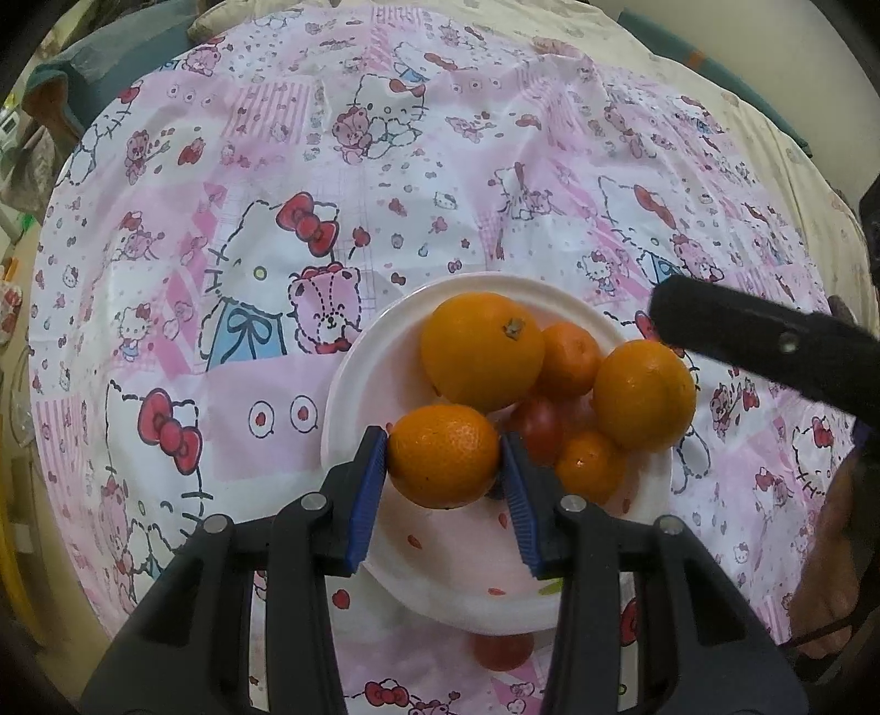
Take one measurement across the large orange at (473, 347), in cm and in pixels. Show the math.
Actual span ≈ 6.0 cm
Edges: (422, 331), (540, 369)
Span in the image = √((540 − 422)² + (369 − 331)²) = 124 px
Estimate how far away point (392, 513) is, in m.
0.146
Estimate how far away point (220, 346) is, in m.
0.159
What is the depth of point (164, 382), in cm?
14.0
